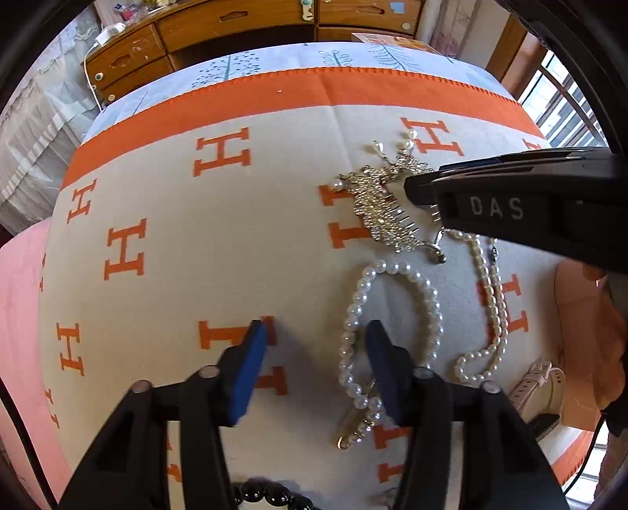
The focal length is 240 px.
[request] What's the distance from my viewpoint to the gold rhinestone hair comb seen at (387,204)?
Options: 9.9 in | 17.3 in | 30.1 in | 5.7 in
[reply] 5.7 in
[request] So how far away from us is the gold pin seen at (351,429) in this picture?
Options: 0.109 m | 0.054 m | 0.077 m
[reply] 0.109 m
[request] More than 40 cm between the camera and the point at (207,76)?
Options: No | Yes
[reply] No
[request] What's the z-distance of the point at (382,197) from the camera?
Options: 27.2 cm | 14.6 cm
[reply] 14.6 cm
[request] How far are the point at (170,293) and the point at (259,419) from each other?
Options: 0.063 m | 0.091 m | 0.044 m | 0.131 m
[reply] 0.091 m
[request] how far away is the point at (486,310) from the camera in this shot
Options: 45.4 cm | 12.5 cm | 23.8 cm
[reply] 12.5 cm
